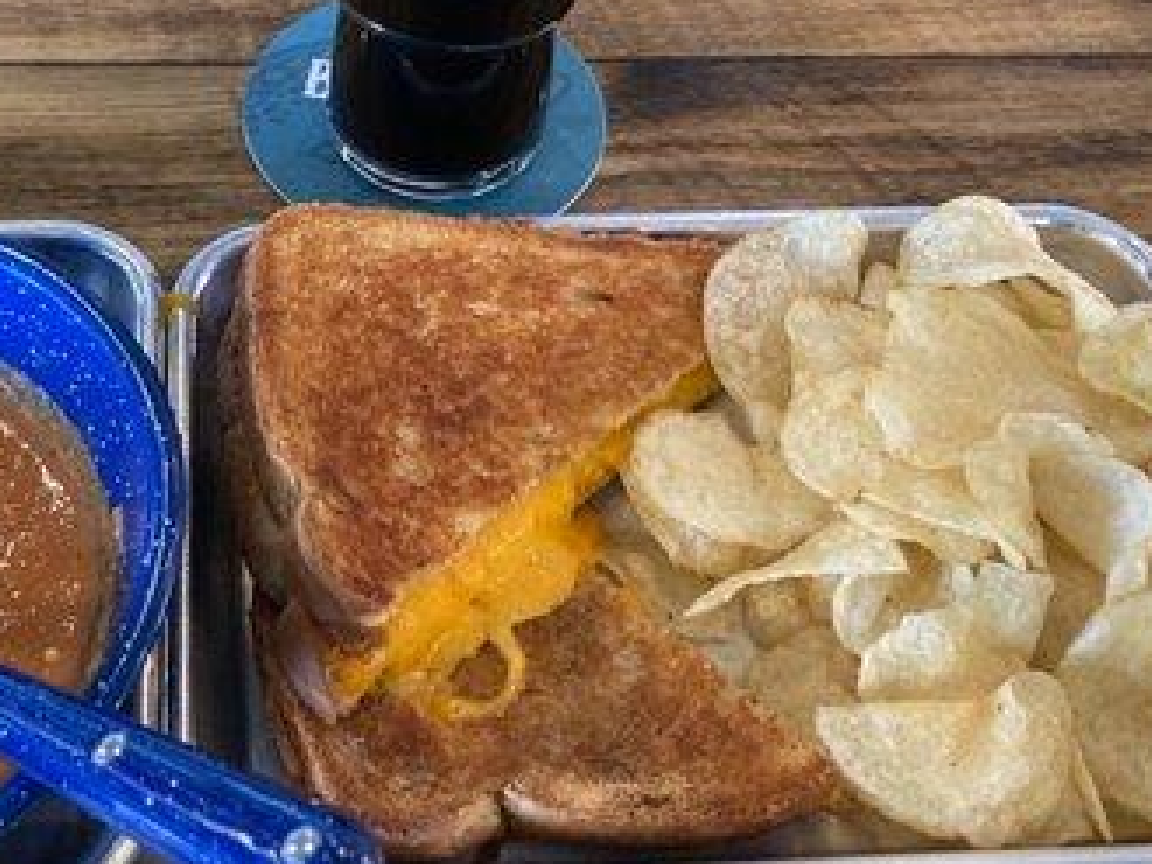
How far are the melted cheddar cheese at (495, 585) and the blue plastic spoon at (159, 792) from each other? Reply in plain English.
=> Around 0.173 m.
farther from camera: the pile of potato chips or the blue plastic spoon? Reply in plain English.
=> The pile of potato chips sits farther back.
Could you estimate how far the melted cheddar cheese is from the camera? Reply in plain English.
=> 0.667 m from the camera.
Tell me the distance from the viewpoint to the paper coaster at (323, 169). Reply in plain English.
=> The depth is 0.789 m.
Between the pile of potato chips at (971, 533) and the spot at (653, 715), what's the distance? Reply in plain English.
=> Looks like 0.084 m.
